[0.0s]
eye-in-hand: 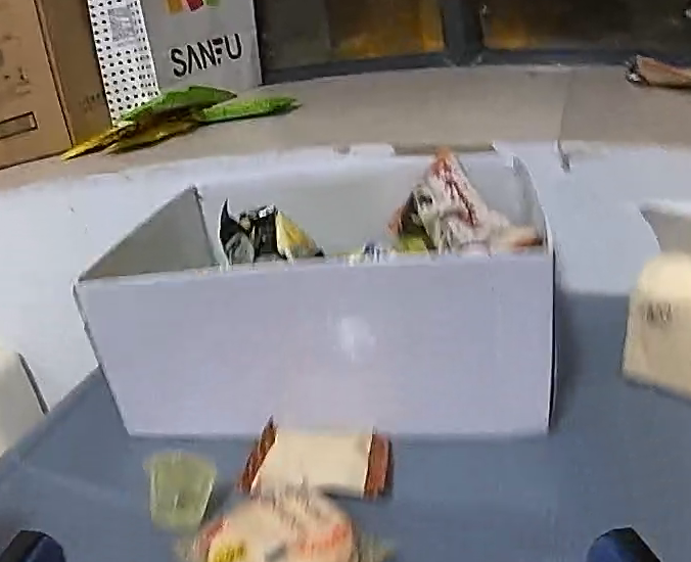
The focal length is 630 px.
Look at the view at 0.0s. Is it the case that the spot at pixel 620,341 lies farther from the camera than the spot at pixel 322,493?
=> yes
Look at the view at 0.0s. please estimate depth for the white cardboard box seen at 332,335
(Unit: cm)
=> 35.1 cm
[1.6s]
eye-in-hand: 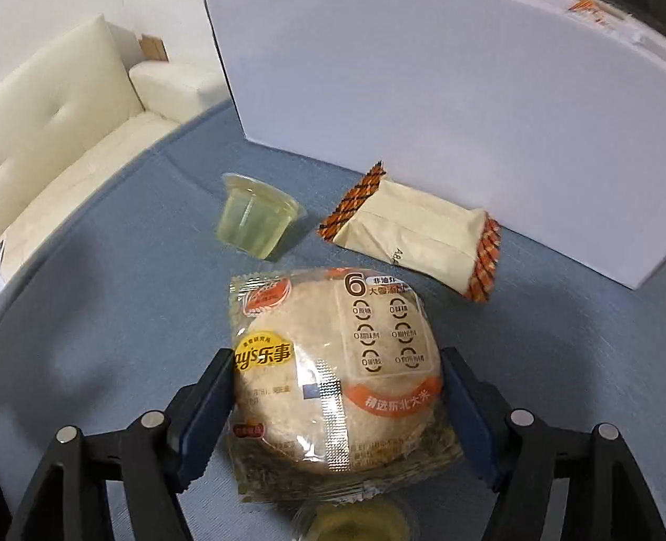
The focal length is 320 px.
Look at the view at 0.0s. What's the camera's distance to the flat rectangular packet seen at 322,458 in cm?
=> 34.6 cm
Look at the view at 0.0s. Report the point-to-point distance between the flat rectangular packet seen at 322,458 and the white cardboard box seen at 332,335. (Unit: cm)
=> 7.0 cm
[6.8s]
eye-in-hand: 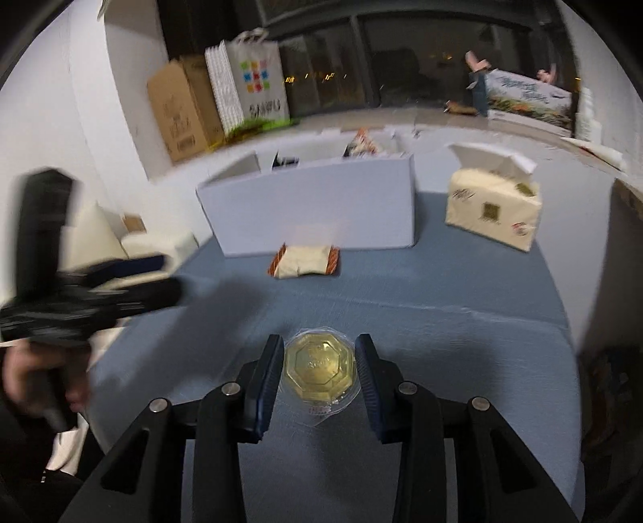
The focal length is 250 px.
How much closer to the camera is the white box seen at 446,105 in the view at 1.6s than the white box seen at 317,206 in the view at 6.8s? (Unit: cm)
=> 16.3 cm
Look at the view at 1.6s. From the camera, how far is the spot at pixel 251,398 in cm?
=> 9.1 cm
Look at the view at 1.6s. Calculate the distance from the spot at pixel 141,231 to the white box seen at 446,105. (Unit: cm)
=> 19.5 cm
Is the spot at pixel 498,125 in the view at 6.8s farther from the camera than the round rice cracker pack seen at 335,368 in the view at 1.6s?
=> yes
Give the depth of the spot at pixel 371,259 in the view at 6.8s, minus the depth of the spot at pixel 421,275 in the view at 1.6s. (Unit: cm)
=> 14.7 cm
